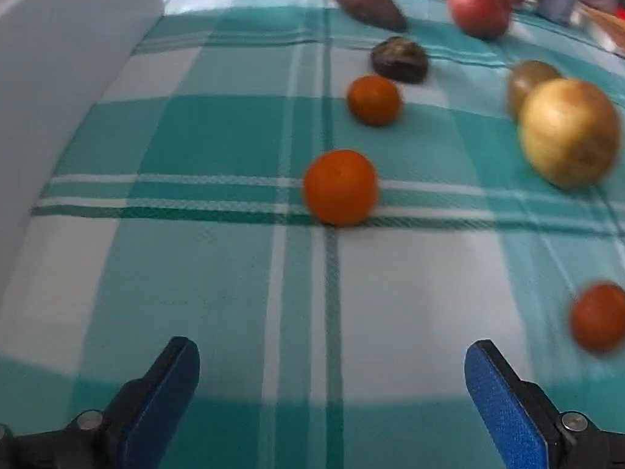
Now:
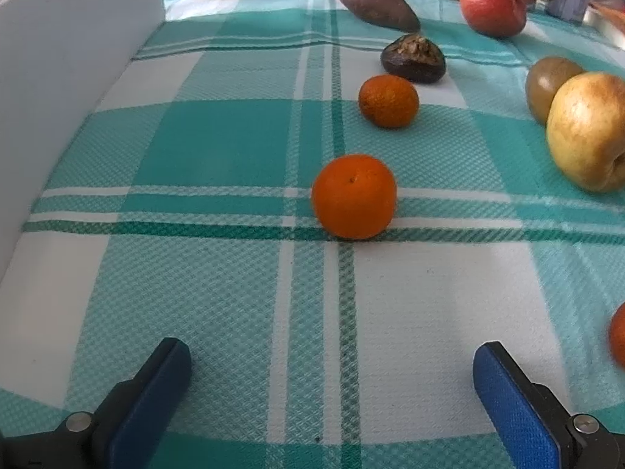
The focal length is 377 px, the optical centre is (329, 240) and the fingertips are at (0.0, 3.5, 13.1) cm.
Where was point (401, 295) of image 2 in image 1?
[380, 277]
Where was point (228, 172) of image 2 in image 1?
[226, 162]
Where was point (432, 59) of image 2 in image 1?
[417, 61]
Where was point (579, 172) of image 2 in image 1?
[548, 169]
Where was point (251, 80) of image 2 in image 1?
[247, 76]
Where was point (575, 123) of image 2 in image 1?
[546, 125]
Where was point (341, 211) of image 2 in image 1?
[328, 201]
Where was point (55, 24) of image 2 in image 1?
[62, 21]
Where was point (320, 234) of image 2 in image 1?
[309, 221]
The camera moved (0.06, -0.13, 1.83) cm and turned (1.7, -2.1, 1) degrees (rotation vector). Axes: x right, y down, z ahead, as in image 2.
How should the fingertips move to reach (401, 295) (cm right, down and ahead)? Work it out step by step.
Same point in image 1: (380, 277)
Lens distortion: small
With the camera's turn undone = (380, 277) rotated by (-1.7, 2.1, -1) degrees = (395, 288)
Parallax in y = 288 - 295 = -7 px, too small to triangulate
Depth ≈ 13.3 cm
Right of the camera = (x - centre x) × depth / focal length = (401 - 329) × 13.3 / 377 = 2.5 cm
Down from the camera = (y - centre y) × depth / focal length = (295 - 240) × 13.3 / 377 = 1.9 cm
Offset = (right, down, depth) - fingertips = (2.5, 1.9, 13.3) - (0.0, 3.5, 13.1) = (2.5, -1.6, 0.2) cm
Is that point where the fingertips would close? maybe
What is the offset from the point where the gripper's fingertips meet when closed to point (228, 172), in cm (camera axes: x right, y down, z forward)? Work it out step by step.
Same point in image 1: (226, 162)
Lens distortion: too large to triangulate
Depth ≈ 16.9 cm
Right of the camera ≈ -4.7 cm
Down from the camera ≈ -3.2 cm
Offset = (right, down, depth) - fingertips = (-4.7, -3.2, 16.9) - (0.0, 3.5, 13.1) = (-4.7, -6.7, 3.8) cm
Is that point where the fingertips would close? no
